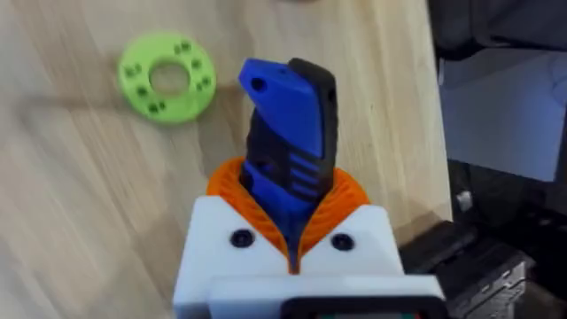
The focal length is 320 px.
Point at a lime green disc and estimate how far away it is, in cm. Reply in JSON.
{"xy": [158, 49], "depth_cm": 30.3}
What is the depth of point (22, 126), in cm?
28.7
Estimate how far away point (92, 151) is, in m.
0.31
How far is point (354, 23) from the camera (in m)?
0.41
